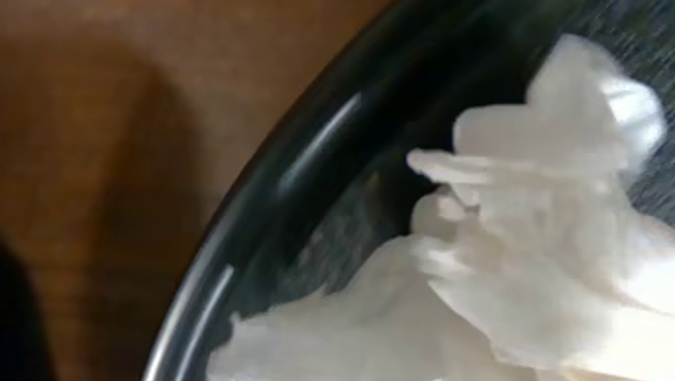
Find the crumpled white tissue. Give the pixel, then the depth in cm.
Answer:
[519, 323], 9.2 cm

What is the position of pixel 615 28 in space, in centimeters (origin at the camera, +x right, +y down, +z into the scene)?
(4.5, -2.6, 10.5)

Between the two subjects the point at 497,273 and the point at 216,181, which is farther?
the point at 216,181

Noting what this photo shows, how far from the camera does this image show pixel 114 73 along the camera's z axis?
4.82 inches

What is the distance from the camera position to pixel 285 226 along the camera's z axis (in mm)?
118

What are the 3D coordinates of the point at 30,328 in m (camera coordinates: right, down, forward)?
(-0.071, 0.032, 0.146)

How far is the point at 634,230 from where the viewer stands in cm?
9.0

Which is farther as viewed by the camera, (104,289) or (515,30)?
(104,289)

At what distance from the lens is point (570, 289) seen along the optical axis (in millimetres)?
91

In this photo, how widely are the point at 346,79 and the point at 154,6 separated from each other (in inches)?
1.49

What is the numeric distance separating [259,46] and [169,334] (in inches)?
2.17

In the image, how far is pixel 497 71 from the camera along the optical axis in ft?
0.36

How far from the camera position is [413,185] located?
11.9 cm

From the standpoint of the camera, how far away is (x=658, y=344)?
0.09 meters

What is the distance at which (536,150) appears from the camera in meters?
0.10

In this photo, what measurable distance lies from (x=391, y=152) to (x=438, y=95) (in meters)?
0.01

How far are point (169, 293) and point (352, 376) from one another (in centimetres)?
5.5

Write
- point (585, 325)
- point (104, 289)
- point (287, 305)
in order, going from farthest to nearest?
point (104, 289) → point (287, 305) → point (585, 325)
